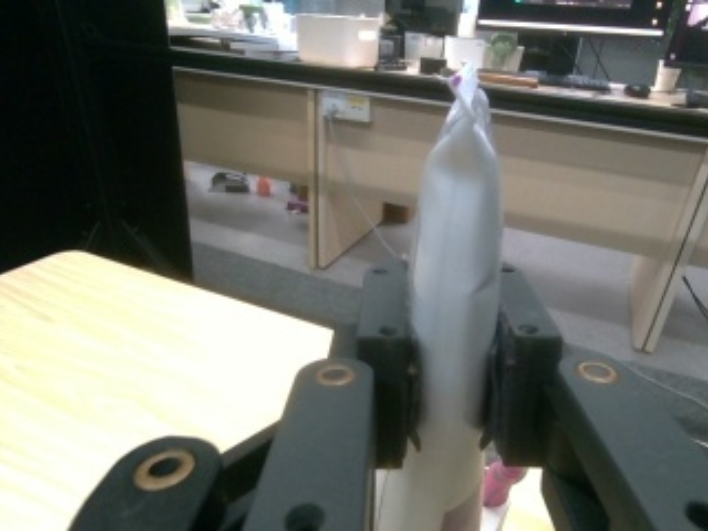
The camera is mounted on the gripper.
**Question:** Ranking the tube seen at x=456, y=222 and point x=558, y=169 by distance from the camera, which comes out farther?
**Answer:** Point x=558, y=169.

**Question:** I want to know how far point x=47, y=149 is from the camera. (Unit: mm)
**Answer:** 1302 mm.

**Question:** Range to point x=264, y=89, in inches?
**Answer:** 63.0 in.

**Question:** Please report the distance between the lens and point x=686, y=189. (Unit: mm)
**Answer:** 1164 mm.

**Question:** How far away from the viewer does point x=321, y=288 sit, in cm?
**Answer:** 170.4 cm.

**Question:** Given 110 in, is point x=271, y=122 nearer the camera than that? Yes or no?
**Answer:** Yes.

